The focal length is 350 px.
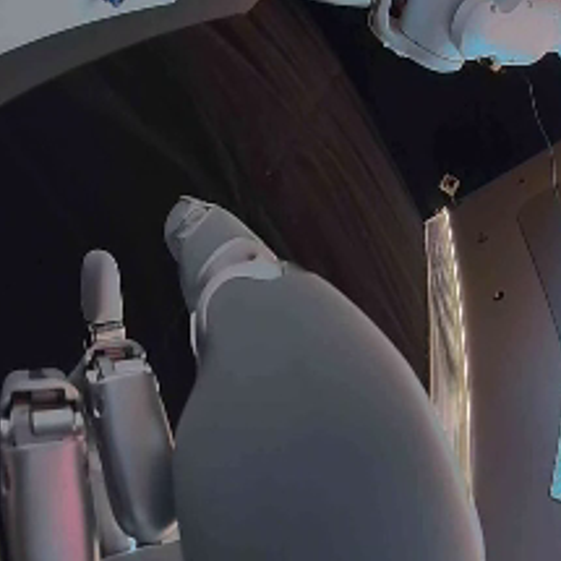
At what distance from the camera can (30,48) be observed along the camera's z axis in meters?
0.211

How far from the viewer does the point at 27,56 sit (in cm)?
21.3

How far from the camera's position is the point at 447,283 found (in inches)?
105.65

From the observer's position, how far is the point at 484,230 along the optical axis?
273.8 centimetres

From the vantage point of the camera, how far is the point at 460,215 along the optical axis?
3.007 m

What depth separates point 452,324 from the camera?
245.1 cm
